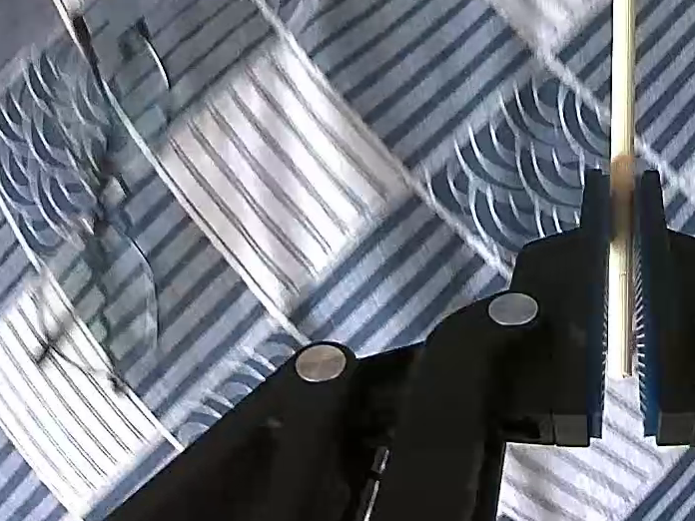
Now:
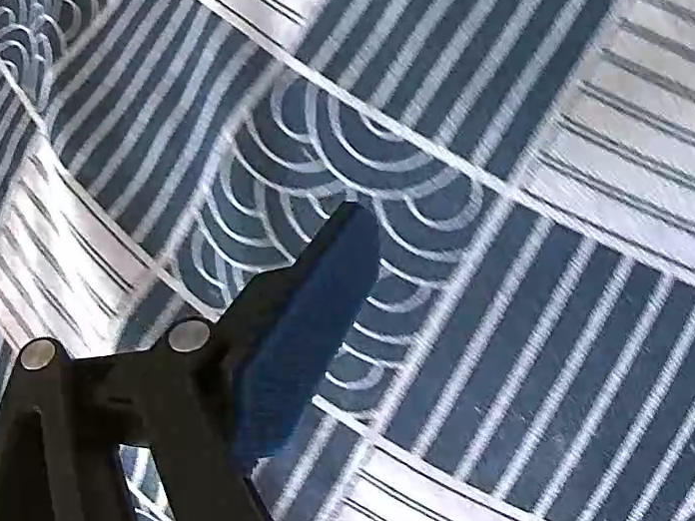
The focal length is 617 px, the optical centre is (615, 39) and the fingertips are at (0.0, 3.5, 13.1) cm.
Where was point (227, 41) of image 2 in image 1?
[502, 32]
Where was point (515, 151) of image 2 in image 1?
[685, 158]
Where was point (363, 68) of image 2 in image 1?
[601, 82]
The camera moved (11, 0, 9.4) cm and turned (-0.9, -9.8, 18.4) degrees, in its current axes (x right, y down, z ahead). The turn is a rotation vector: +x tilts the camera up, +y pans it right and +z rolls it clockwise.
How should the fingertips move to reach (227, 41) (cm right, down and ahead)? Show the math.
In image 1: (502, 32)
Lens distortion: too large to triangulate
Estimated depth ≈ 15.5 cm
Right of the camera ≈ -11.4 cm
Down from the camera ≈ 0.1 cm
Offset = (right, down, depth) - fingertips = (-11.4, 0.1, 15.5) - (0.0, 3.5, 13.1) = (-11.4, -3.4, 2.4) cm
Between the fingers? no
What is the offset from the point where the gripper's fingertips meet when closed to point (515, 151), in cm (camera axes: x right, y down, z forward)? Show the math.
In image 1: (685, 158)
Lens distortion: small
With the camera's turn undone = (685, 158) rotated by (0.9, 9.8, -18.4) degrees = (827, 106)
Parallax in x = 827 - 515 = 312 px
Pixels from centre = 827 - 615 = 212 px
Depth = (focal length · move right - pixels from centre · move ahead) / parallax = (617 · 11 - 212 · 9.4) / 312 = (6787 - 1992.8) / 312 = 4794.2 / 312 = 15.4 cm
Right of the camera = (x - centre x) · depth / focal length = (515 - 615) · 15.4 / 617 = -2.5 cm
Down from the camera = (y - centre y) · depth / focal length = (151 - 39) · 15.4 / 617 = 2.8 cm
Offset = (right, down, depth) - fingertips = (-2.5, 2.8, 15.4) - (0.0, 3.5, 13.1) = (-2.5, -0.7, 2.3) cm
Between the fingers? no
